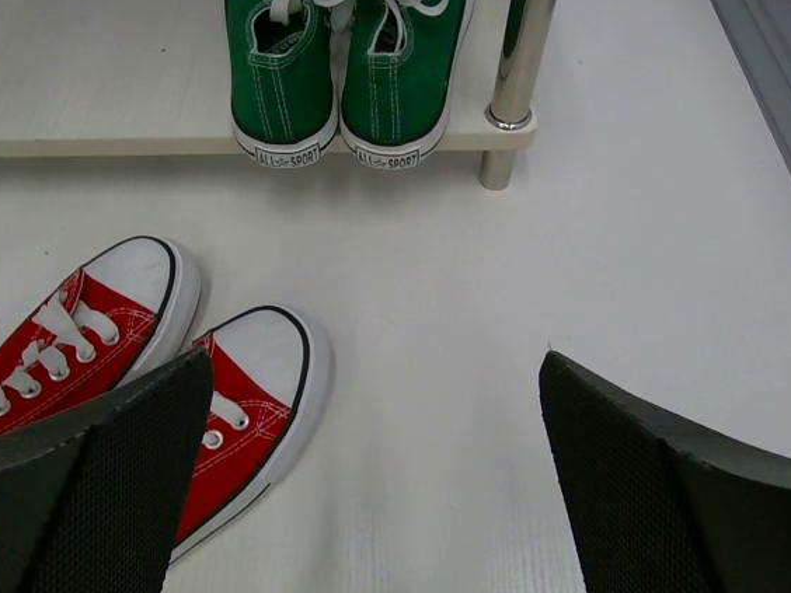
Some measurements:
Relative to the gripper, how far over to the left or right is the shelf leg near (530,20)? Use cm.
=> 8.2 cm to the right.
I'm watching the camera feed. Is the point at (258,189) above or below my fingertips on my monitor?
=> Above.
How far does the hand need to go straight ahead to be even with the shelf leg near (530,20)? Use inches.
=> 9.0 in.
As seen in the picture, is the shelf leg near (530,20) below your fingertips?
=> No.
